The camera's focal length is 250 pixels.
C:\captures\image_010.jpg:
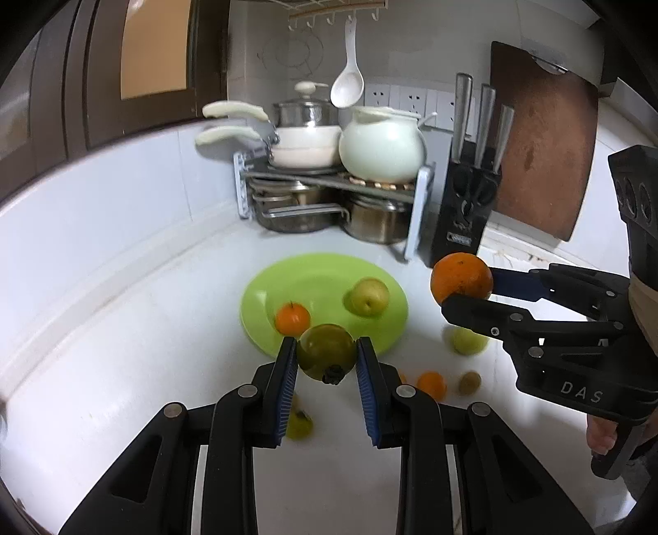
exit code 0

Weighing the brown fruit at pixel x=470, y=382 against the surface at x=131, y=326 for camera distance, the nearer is the brown fruit at pixel x=470, y=382.
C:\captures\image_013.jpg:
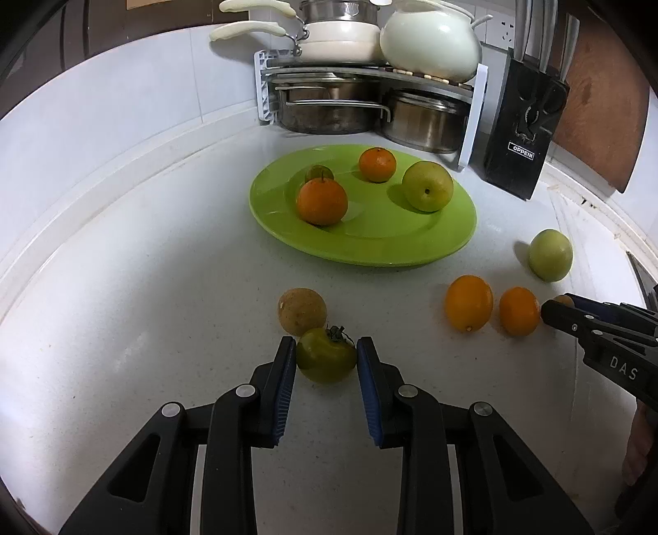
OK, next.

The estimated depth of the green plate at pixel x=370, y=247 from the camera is 177 mm.
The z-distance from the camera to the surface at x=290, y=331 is 135 mm.
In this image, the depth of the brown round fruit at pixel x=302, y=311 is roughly 133 mm.
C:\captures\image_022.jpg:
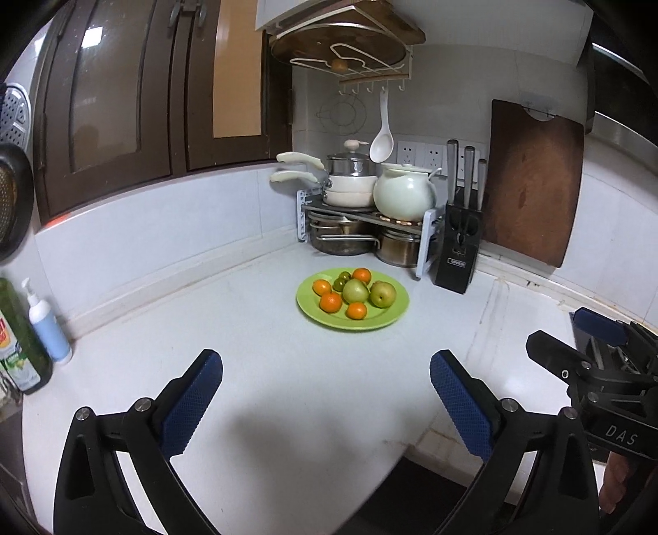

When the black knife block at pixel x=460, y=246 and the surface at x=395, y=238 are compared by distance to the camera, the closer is the black knife block at pixel x=460, y=246.
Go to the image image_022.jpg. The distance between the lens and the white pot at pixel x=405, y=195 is 520 mm.
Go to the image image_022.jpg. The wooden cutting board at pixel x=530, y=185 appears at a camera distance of 441 mm.
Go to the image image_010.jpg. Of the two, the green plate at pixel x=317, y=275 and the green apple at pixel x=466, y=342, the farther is the green plate.
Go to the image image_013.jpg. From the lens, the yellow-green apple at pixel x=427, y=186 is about 197 mm away.
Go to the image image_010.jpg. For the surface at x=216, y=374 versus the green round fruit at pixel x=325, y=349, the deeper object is the surface at x=216, y=374.
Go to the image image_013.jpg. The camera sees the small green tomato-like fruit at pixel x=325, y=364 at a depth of 108 mm.
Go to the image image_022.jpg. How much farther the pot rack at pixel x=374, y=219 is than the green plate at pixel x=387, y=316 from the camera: 154 mm.
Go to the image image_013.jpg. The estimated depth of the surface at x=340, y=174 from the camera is 272 mm.
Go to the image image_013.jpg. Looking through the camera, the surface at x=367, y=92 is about 343 mm away.
